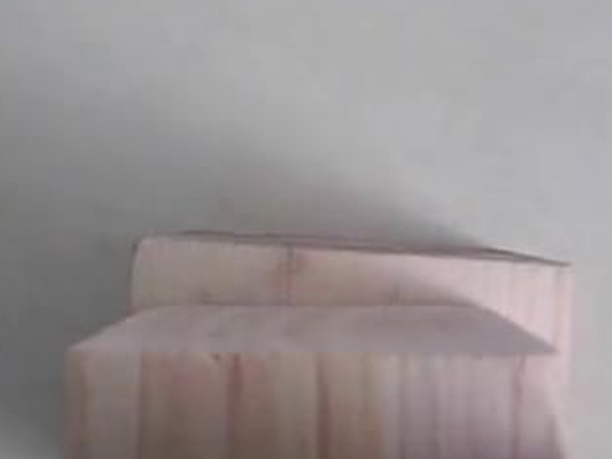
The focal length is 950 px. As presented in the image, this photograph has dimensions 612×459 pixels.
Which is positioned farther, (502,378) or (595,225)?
(595,225)

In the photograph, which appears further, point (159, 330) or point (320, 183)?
point (320, 183)

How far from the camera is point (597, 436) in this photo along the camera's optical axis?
245 mm

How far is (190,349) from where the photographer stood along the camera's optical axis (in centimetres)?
11.1

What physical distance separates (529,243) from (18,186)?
133mm

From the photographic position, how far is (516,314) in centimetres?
16.7

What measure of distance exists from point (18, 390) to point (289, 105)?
10.4cm

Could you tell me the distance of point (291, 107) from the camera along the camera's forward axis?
9.69 inches

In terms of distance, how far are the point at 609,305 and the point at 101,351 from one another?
168 mm

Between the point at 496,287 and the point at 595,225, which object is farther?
the point at 595,225

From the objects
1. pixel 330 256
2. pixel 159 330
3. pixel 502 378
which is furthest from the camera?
pixel 330 256

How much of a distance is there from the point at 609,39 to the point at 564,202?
41 millimetres

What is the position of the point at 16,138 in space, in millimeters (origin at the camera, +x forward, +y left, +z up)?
(249, 76, 24)

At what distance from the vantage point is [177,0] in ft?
0.808

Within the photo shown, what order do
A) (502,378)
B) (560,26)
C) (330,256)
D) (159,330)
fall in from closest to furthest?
(502,378) < (159,330) < (330,256) < (560,26)

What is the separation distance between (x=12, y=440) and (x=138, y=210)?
0.071 meters

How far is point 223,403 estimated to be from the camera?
4.26 inches

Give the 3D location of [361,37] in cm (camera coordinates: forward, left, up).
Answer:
(24.5, -1.4, 4.8)

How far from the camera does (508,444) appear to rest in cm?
10.8

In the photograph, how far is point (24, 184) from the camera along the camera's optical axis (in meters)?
0.249

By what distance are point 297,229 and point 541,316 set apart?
9.2cm

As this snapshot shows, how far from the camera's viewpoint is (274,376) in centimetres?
10.8

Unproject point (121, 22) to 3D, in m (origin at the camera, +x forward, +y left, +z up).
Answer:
(0.247, 0.047, 0.053)
